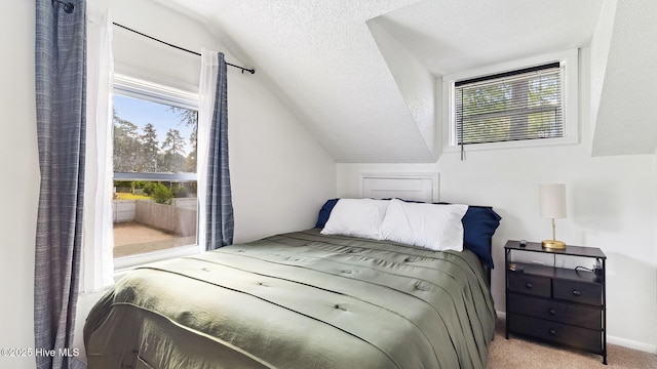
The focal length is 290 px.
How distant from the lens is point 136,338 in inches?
55.2

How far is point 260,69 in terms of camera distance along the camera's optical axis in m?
2.61

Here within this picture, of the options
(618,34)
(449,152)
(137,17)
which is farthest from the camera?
(449,152)

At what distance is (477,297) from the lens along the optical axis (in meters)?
1.83

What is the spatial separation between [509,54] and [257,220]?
8.48 ft

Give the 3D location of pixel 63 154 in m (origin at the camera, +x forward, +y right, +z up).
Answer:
(1.55, -1.40, 0.16)

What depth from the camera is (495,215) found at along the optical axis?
2.40 meters

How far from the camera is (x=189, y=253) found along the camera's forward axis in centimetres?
229

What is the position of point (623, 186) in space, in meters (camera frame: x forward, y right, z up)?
(2.11, 2.12, -0.01)

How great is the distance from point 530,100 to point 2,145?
3.56 m

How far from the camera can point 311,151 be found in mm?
3248

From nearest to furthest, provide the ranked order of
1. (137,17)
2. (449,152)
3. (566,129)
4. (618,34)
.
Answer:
(618,34) < (137,17) < (566,129) < (449,152)

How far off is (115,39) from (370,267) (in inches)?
82.4

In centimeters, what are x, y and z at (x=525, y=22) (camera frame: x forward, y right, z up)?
(196, 132, 109)

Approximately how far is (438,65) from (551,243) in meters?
1.70

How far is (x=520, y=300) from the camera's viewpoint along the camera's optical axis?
210 cm

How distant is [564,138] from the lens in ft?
7.58

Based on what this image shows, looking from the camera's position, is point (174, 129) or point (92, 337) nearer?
point (92, 337)

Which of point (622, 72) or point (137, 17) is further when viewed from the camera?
point (137, 17)

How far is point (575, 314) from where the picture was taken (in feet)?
6.31

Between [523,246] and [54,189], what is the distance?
2985 mm

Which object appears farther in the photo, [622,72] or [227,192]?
[227,192]

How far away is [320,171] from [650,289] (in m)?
2.82
